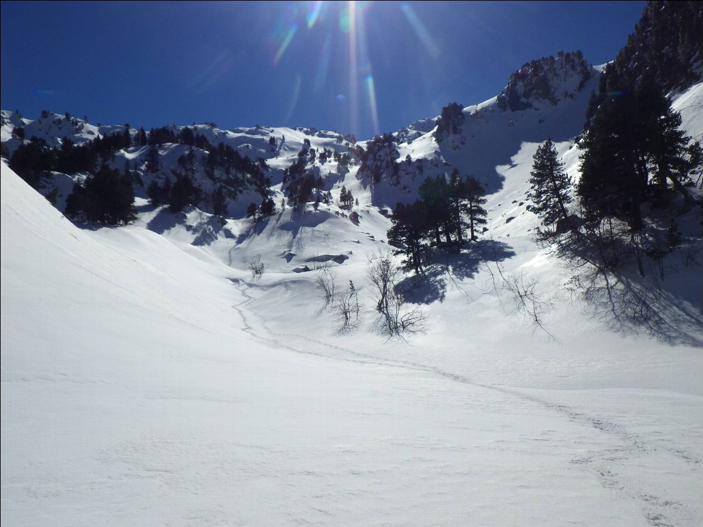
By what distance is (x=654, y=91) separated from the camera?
21.8 meters

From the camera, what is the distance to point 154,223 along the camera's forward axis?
77.2m

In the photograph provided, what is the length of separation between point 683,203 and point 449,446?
24.6 metres

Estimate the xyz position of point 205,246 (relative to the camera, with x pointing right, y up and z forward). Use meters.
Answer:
(-32.27, 3.86, 74.91)

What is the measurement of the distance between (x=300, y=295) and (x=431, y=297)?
16011 mm

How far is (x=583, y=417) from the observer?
880 cm

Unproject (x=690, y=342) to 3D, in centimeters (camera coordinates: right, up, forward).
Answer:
(1320, -308, 1312)

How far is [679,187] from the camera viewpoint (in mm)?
21023

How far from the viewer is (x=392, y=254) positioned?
155 feet

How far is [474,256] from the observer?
1404 inches

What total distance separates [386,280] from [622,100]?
824 inches

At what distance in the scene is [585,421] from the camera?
845cm

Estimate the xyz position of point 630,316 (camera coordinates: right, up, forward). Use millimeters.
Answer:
(13048, -2476, 15781)

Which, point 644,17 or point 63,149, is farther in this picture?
point 63,149

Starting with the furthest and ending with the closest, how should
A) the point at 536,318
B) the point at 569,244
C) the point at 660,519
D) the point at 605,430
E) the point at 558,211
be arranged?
1. the point at 558,211
2. the point at 569,244
3. the point at 536,318
4. the point at 605,430
5. the point at 660,519

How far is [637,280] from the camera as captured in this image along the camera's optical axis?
17076 millimetres

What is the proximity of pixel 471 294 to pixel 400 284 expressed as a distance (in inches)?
351

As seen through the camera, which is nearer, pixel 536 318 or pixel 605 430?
pixel 605 430

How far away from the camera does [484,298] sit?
87.6 ft

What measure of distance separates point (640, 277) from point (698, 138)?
2523 centimetres

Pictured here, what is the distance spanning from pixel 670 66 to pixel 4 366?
7942 centimetres

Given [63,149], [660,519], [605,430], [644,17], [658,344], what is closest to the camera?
[660,519]
